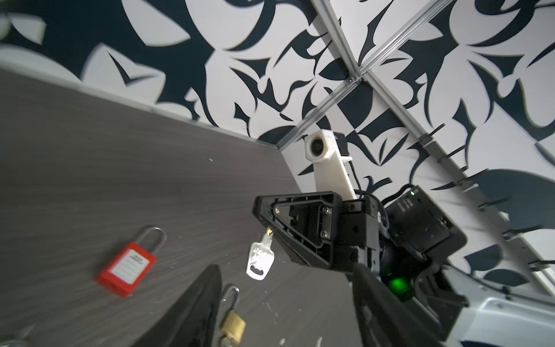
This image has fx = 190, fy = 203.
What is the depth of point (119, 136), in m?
0.35
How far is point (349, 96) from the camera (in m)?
0.78
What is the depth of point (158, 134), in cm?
41.5
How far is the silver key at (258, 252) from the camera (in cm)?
15.2
